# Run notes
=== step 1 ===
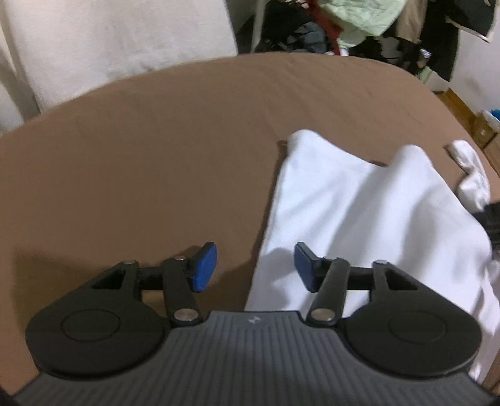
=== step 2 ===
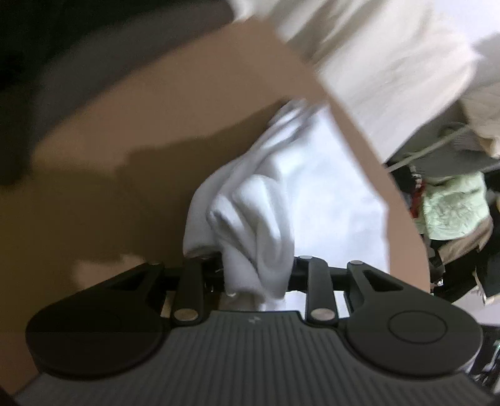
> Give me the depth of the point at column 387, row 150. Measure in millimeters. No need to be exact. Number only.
693
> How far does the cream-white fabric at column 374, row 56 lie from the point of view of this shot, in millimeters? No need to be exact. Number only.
514
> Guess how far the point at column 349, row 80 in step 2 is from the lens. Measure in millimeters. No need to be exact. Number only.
574
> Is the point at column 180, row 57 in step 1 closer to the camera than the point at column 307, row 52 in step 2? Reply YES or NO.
YES
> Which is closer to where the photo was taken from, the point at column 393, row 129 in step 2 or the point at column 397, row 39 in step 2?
point at column 397, row 39 in step 2
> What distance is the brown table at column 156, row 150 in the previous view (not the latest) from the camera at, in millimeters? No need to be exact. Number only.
206
